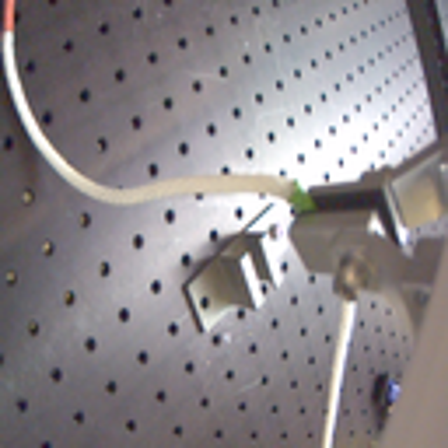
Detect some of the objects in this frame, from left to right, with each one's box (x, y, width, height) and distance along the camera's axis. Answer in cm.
- metal bracket: [186, 203, 108, 129]; 23.0 cm
- small blue object: [385, 378, 17, 28]; 37.0 cm

